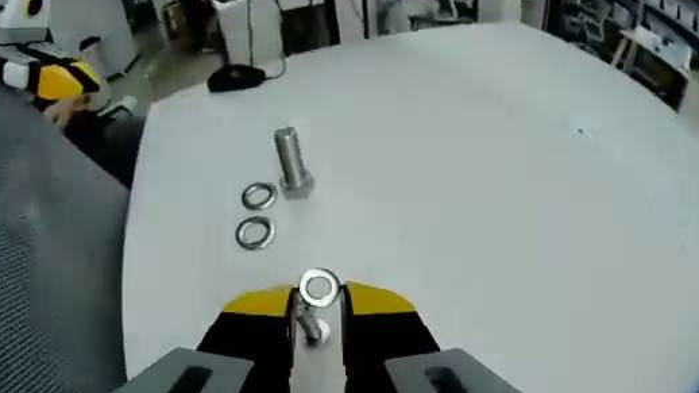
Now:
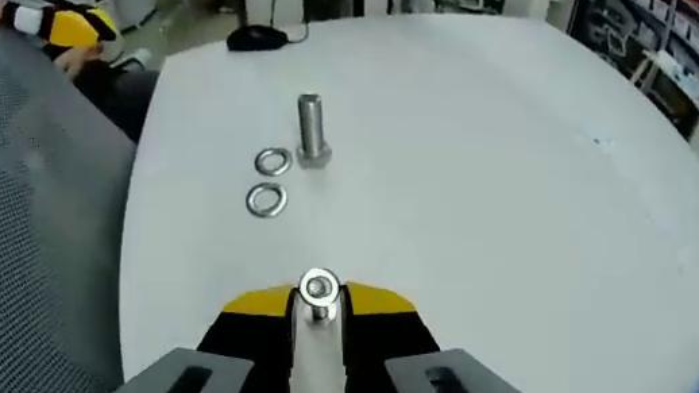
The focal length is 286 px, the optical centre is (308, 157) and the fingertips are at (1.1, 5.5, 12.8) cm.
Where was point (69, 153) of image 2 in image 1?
[65, 201]
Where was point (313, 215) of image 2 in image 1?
[302, 240]
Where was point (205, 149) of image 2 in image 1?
[194, 189]
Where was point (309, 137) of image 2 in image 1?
[290, 168]
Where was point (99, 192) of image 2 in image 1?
[97, 239]
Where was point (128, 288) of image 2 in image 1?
[131, 317]
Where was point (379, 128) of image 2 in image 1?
[360, 152]
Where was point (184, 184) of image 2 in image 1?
[176, 224]
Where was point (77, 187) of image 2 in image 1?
[75, 234]
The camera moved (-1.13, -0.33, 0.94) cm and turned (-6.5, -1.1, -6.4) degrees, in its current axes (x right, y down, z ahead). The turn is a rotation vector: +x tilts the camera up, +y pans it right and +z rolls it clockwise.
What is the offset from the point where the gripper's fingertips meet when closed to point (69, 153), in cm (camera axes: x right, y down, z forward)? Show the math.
Match in image 1: (65, 201)
Lens distortion: too large to triangulate
Estimated depth ≈ 21.0 cm
Right of the camera ≈ -23.7 cm
Down from the camera ≈ -0.4 cm
From the fingertips = (right, down, depth) - fingertips = (-23.7, -0.4, 21.0) - (1.1, 5.5, 12.8) = (-24.8, -5.9, 8.2) cm
Between the fingers? no
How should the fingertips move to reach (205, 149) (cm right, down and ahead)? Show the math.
Match in image 1: (194, 189)
Lens distortion: small
Without the rotation = (194, 189) rotated by (6.5, 1.1, 6.4) degrees = (200, 144)
Parallax in x = 200 - 205 = -5 px, too small to triangulate
Estimated depth ≈ 29.2 cm
Right of the camera ≈ -11.0 cm
Down from the camera ≈ -0.9 cm
From the fingertips = (right, down, depth) - fingertips = (-11.0, -0.9, 29.2) - (1.1, 5.5, 12.8) = (-12.1, -6.4, 16.4) cm
Between the fingers? no
